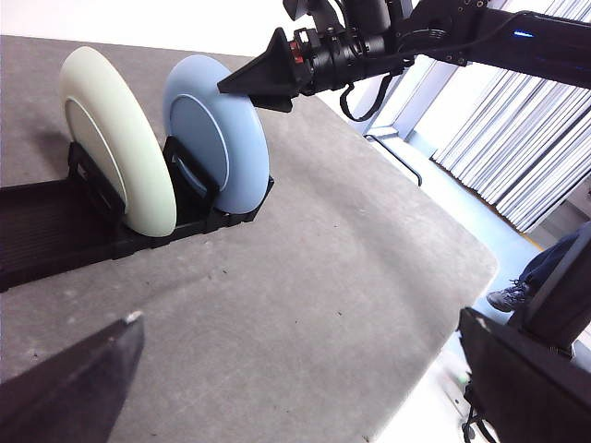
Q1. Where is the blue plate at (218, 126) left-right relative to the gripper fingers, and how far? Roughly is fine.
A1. 0.09 m left

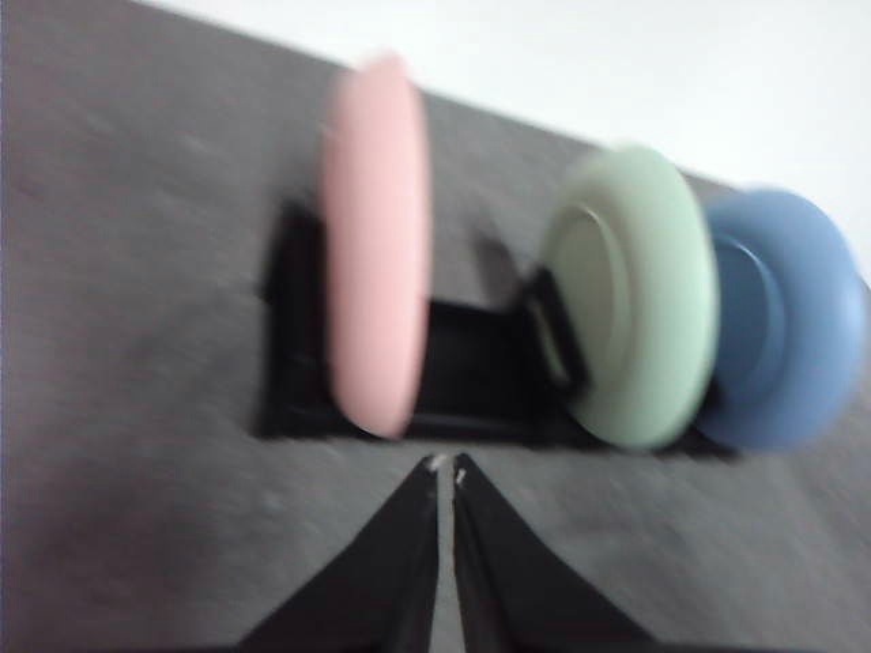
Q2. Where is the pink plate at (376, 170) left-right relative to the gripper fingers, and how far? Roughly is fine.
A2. 0.03 m left

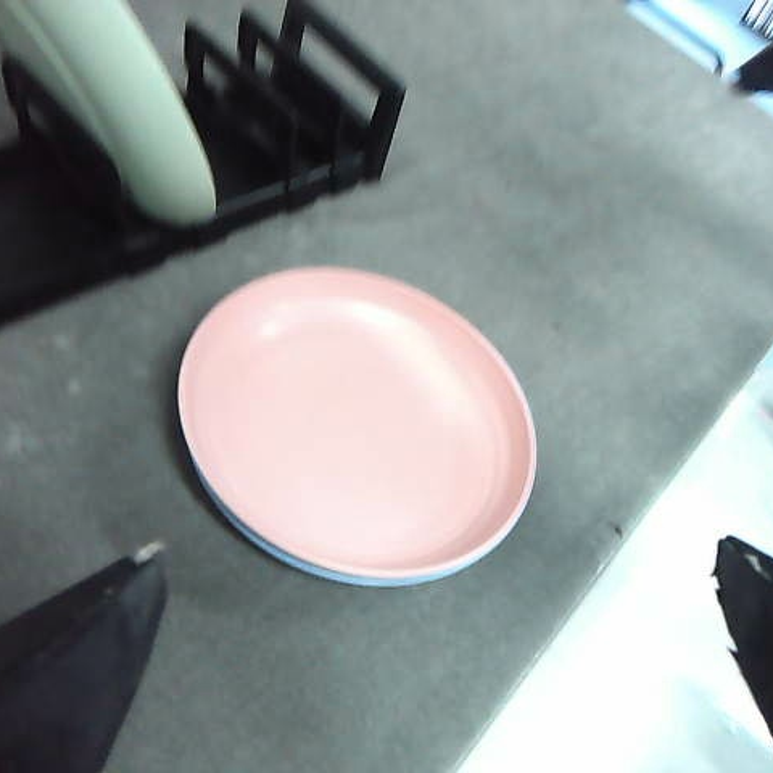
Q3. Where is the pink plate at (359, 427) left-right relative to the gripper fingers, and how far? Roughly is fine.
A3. 0.05 m left

